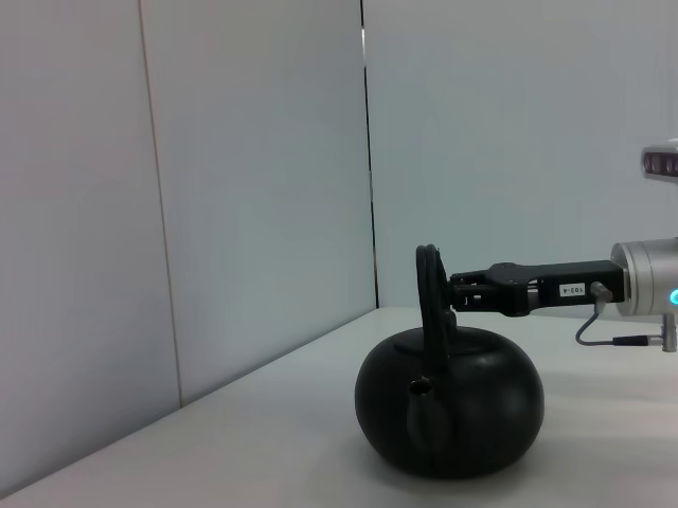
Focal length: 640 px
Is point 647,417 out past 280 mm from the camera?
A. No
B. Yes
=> B. Yes
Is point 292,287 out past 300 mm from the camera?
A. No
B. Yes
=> B. Yes
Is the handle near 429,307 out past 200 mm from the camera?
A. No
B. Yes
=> B. Yes
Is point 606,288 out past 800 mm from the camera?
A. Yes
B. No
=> B. No
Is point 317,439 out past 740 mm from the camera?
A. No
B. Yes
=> A. No
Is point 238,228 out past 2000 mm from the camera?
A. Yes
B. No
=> B. No
